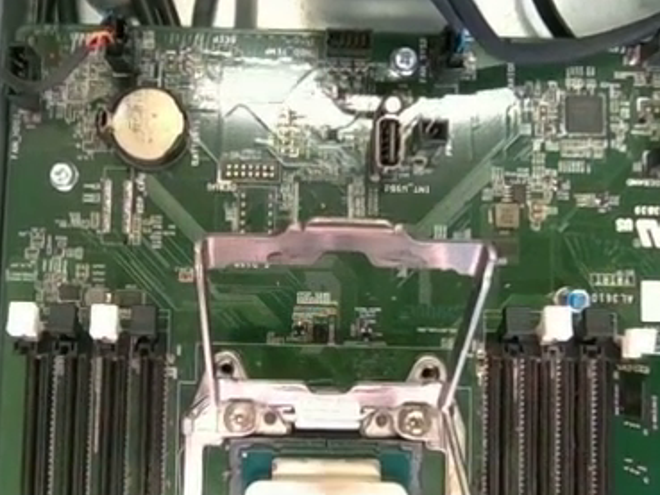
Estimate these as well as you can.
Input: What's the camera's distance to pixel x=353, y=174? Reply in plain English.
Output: The distance from the camera to pixel x=353, y=174 comes out to 20.0 cm.
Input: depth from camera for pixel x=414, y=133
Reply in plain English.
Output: Pixel x=414, y=133 is at a depth of 19.8 cm.
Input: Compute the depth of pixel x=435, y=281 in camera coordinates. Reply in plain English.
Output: From the look of it, pixel x=435, y=281 is 19.8 cm from the camera.
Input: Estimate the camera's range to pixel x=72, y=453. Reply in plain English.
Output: In this image, the depth of pixel x=72, y=453 is roughly 18.3 cm.
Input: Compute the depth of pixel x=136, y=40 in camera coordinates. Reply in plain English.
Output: Pixel x=136, y=40 sits 19.9 cm from the camera.
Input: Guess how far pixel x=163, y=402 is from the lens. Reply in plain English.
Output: Pixel x=163, y=402 appears at a camera distance of 18.7 cm.
